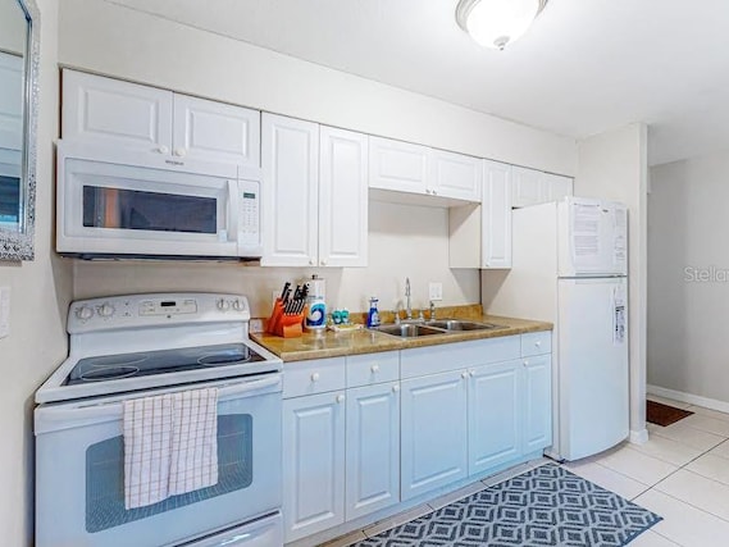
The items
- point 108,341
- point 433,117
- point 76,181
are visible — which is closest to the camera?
point 76,181

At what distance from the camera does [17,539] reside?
105 centimetres

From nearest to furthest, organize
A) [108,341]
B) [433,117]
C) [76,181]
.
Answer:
[76,181] → [108,341] → [433,117]

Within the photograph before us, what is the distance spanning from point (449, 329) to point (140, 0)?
242 centimetres

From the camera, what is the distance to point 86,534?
3.85 ft

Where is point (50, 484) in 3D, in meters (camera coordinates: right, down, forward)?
(-0.96, 0.65, 1.12)

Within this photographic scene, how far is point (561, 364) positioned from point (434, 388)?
3.33 feet

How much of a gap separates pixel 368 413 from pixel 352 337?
40 cm

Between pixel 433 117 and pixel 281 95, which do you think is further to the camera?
pixel 433 117

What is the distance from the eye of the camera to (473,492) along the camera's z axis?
2123 millimetres

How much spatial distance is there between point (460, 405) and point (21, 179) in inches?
81.8

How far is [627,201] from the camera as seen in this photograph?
2747 mm

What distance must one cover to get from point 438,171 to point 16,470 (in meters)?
2.33

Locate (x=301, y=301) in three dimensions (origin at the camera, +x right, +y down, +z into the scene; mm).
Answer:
(-354, 159, 2082)

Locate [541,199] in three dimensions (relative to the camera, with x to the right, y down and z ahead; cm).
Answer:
(137, -58, 289)

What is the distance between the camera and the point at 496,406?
2.22m

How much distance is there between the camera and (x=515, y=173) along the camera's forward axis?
275 centimetres

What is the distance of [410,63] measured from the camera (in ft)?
6.49

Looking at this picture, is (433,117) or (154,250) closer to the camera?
(154,250)

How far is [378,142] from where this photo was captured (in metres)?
2.17

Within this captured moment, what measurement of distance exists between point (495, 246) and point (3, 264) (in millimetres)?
2548

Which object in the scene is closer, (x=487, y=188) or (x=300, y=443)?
(x=300, y=443)

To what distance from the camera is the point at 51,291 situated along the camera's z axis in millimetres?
1366
